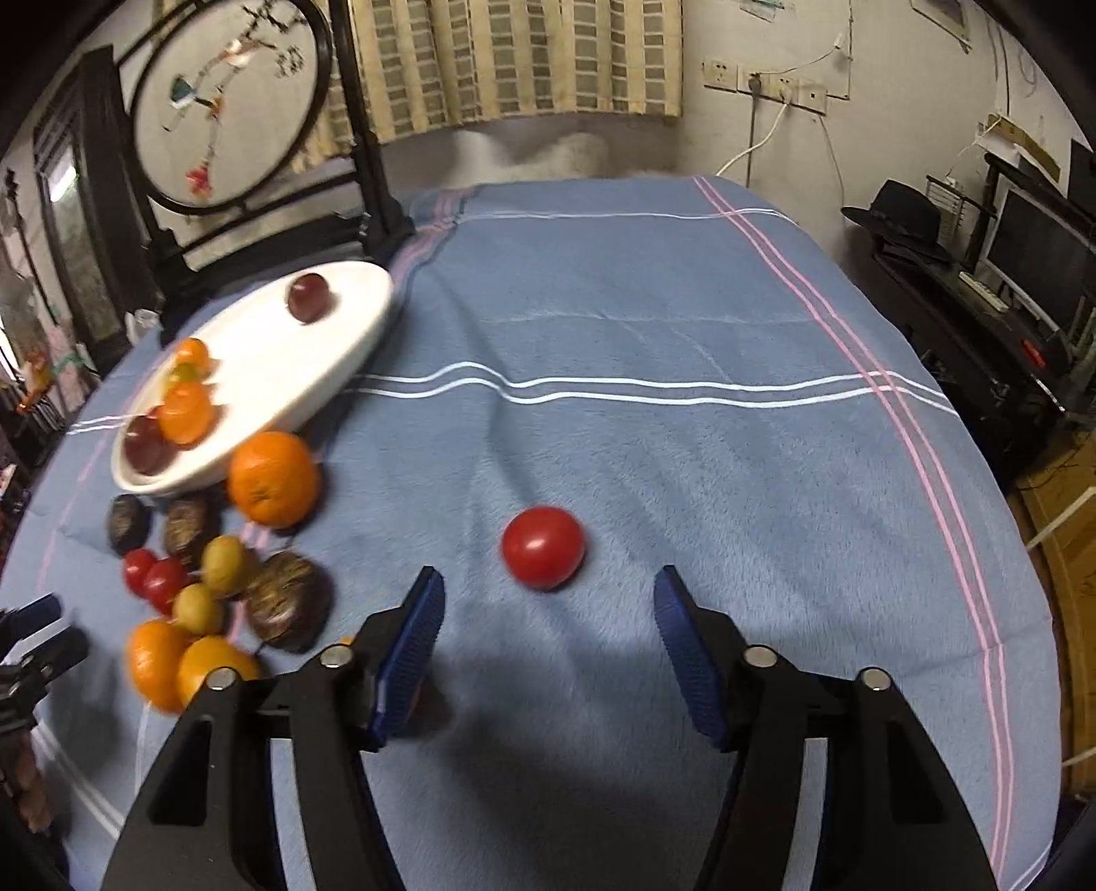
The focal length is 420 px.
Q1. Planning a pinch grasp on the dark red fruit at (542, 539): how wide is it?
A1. Approx. 2.9 centimetres

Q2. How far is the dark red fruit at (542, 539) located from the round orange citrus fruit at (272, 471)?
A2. Approx. 12.0 centimetres

